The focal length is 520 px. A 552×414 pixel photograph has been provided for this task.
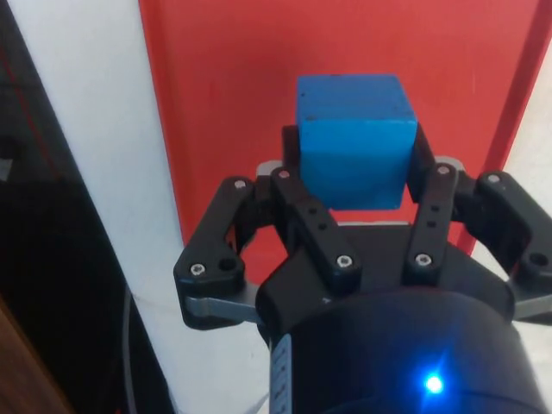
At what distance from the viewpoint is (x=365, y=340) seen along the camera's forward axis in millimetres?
110

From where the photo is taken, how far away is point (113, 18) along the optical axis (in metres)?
0.360

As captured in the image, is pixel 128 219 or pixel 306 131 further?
pixel 128 219

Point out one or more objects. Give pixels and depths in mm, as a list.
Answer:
- red tray [223,94]: 389 mm
- blue block [354,139]: 194 mm

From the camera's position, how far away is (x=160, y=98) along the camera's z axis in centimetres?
38.1

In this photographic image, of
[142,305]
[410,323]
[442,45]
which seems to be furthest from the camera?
[142,305]

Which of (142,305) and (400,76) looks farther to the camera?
(142,305)

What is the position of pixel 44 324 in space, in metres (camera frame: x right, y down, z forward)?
(-0.632, 0.294, 1.433)

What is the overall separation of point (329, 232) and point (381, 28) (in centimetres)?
24.3

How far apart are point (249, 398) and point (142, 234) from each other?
1.056 feet

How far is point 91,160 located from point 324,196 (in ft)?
0.977

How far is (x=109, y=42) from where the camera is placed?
0.372 meters

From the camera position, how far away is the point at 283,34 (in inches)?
13.94

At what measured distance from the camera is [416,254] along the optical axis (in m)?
0.137

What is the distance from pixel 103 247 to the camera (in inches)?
58.80

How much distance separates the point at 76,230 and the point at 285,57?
1305 mm

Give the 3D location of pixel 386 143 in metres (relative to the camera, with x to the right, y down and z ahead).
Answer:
(0.040, -0.027, 0.195)

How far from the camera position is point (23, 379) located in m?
0.794
